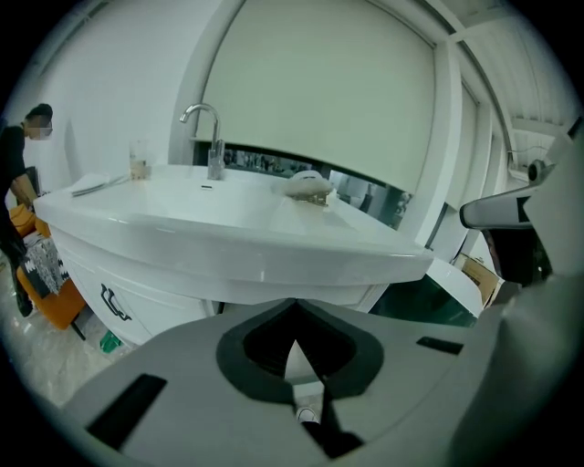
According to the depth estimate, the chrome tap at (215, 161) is 40.2 centimeters from the camera.
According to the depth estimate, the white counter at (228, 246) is 11.7 centimeters from the camera.
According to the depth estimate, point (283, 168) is 133.0 centimeters from the camera.
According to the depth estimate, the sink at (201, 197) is 41.7 centimeters from the camera.
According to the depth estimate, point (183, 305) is 19.3 centimeters from the camera.
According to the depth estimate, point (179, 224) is 11.0 centimeters from the camera.
